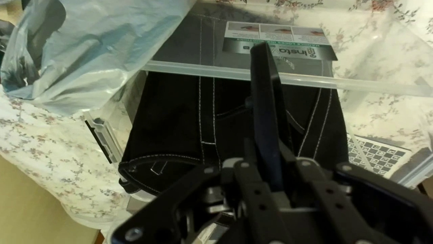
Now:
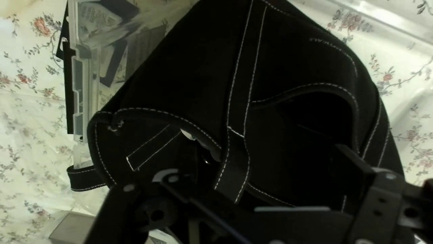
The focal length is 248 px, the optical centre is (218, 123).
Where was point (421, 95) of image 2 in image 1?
[373, 43]
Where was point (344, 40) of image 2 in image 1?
[291, 19]
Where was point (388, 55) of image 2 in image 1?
[334, 20]
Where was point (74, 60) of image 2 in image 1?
[96, 131]
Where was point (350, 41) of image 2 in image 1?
[296, 19]
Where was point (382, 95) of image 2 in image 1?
[340, 52]
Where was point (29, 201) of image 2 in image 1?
[103, 189]
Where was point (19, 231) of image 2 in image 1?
[105, 208]
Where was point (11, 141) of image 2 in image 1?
[73, 154]
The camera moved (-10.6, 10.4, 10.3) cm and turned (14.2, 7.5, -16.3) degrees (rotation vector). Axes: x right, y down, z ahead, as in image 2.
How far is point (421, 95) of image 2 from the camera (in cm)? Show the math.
Same point in image 1: (373, 43)
Lens distortion: small
Corrected for the turn = (373, 43) rotated by (-14.2, -7.5, 16.3) degrees = (334, 147)
Disparity in x = 334 − 421 = -87 px
Pixels from centre = 334 − 218 = 116 px
Depth = (focal length × move right − pixels from centre × move ahead) ÷ disparity = (248 × (-10.6) − 116 × 10.3) ÷ (-87) = (-2628.8 − 1194.8) ÷ (-87) = -3823.6 ÷ (-87) = 43.9 cm
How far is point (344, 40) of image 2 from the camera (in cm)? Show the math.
Same point in image 1: (291, 19)
Lens distortion: small
Corrected for the turn = (291, 19) rotated by (-14.2, -7.5, 16.3) degrees = (269, 105)
Disparity in x = 269 − 344 = -75 px
Pixels from centre = 269 − 218 = 51 px
Depth = (focal length × move right − pixels from centre × move ahead) ÷ disparity = (248 × (-10.6) − 51 × 10.3) ÷ (-75) = (-2628.8 − 525.3) ÷ (-75) = -3154.1 ÷ (-75) = 42.1 cm
